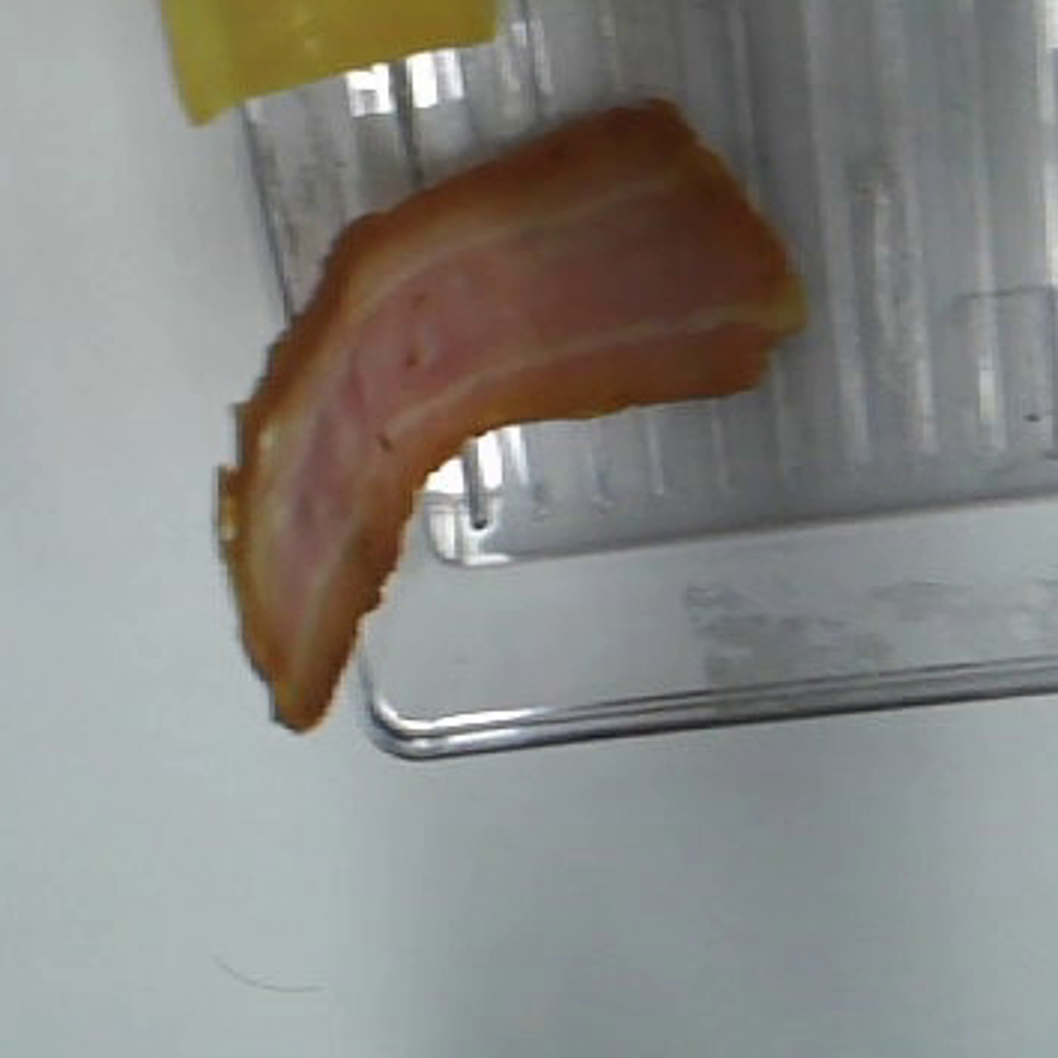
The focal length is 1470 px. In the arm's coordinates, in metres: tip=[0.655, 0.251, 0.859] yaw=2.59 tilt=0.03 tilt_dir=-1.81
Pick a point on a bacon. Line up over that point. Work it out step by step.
Bacon: at (593, 273)
Where the gripper would land: (533, 341)
Gap right in the image ≈ 0.010 m
Gap up in the image ≈ 0.011 m
Image right, in the arm's axes = (cos(yaw), sin(yaw)) = (cos(2.59), sin(2.59)) = (-0.852, 0.524)
Image up, in the arm's axes = (-sin(yaw), cos(yaw)) = (-0.524, -0.852)
Move = gap right * image right + gap up * image up = 0.010 * (-0.852, 0.524) + 0.011 * (-0.524, -0.852) = (-0.014, -0.004) m
New position = tip + move = (0.655, 0.251) + (-0.014, -0.004) = (0.641, 0.247) m
Length of the move = sqrt((-0.014)^2 + (-0.004)^2) = 0.015 m
Lined up already (within 0.02 m)? 0.015 < 0.02, so yes
